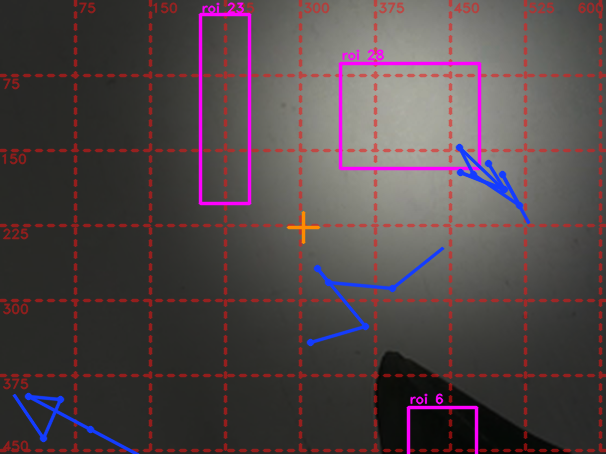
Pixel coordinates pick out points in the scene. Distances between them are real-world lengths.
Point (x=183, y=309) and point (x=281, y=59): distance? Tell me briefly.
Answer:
Approximately 11.4 centimetres.
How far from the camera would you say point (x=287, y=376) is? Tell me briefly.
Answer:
Looks like 30.5 centimetres.
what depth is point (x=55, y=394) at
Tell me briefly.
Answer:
About 29.7 centimetres.
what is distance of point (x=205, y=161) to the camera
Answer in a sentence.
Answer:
I'd say 33.7 centimetres.
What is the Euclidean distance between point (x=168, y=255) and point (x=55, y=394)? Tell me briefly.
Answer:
Close to 6.7 centimetres.
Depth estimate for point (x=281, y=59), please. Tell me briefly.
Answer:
About 35.7 centimetres from the camera.
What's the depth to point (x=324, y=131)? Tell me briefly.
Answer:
Roughly 34.5 centimetres.
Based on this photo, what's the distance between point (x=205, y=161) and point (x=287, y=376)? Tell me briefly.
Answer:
Roughly 9.2 centimetres in a straight line.
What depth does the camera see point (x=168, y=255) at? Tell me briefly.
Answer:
32.1 centimetres or so.
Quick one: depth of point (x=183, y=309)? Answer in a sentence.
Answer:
The camera is 31.3 centimetres from point (x=183, y=309).
